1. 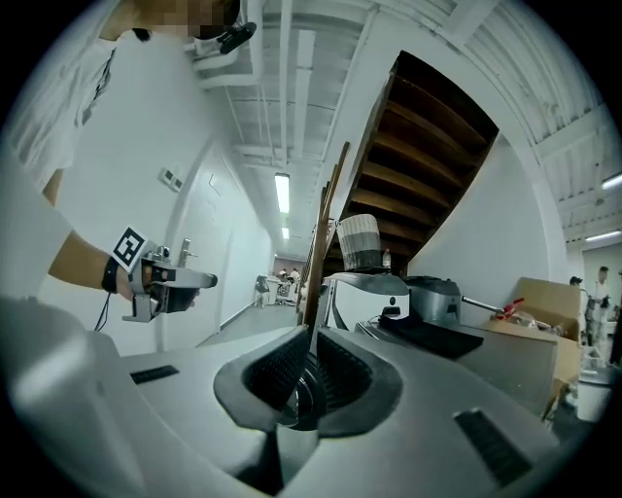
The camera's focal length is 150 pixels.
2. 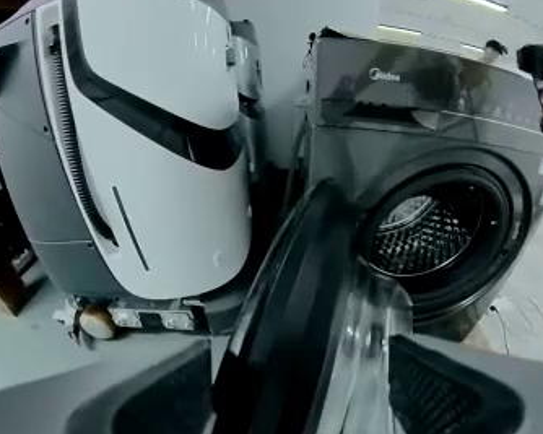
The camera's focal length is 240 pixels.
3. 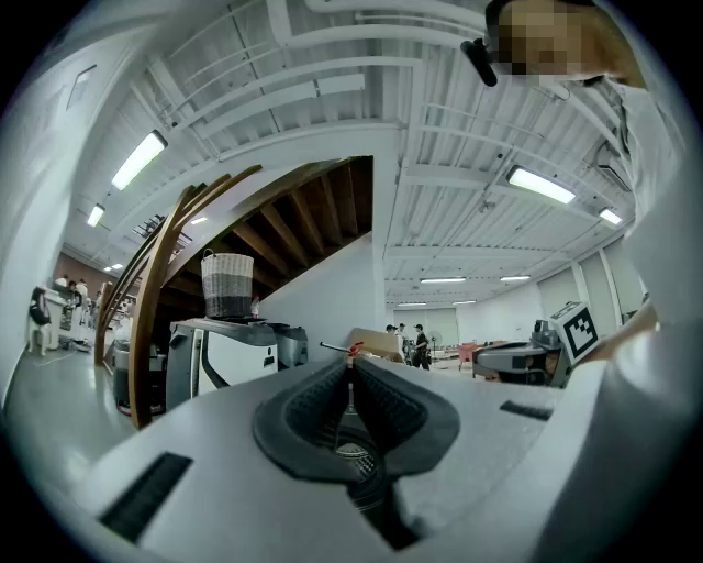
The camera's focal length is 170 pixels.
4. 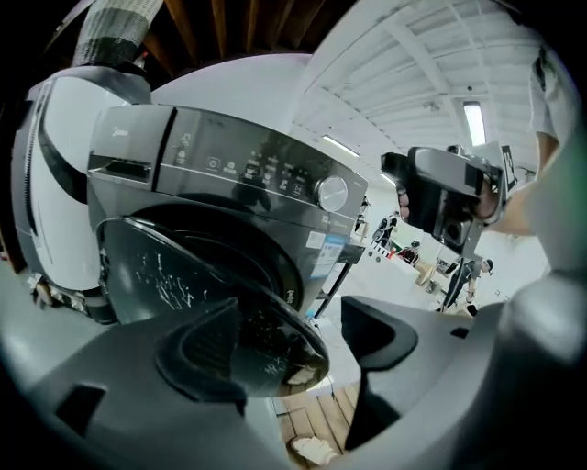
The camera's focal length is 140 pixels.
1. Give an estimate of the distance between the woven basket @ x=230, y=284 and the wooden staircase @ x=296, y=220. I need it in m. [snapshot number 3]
0.88 m
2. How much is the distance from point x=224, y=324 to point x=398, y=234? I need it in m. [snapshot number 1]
2.70 m
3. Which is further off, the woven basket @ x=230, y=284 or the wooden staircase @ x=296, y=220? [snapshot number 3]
the wooden staircase
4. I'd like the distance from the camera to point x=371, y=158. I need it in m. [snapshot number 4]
4.00 m
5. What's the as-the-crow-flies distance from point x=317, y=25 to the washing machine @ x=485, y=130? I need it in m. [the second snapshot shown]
1.60 m
